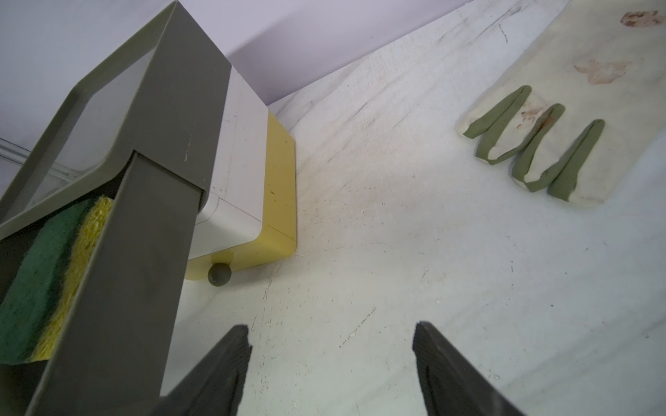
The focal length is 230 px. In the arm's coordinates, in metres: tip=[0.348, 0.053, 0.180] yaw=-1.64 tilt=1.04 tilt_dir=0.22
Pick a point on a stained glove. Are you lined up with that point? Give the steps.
Stained glove: pixel (577, 108)
Where the gripper would land if it went straight down: (404, 341)
Offset right in the image ≈ 0.198 m
Offset up in the image ≈ 0.190 m
Image right, in the arm's axes = (cos(yaw), sin(yaw)) = (cos(-1.64), sin(-1.64)) = (-0.069, -0.998)
Image up, in the arm's axes = (-sin(yaw), cos(yaw)) = (0.998, -0.069)
Move = offset right · image right + offset up · image up = 0.198 · (-0.069, -0.998) + 0.190 · (0.998, -0.069) = (0.176, -0.211) m
New position = tip + move = (0.348, 0.053) + (0.176, -0.211) = (0.524, -0.158) m
Distance to move = √(0.176² + (-0.211)²) = 0.275 m
Lined up (within 0.02 m)? 0.275 ≥ 0.02, so no
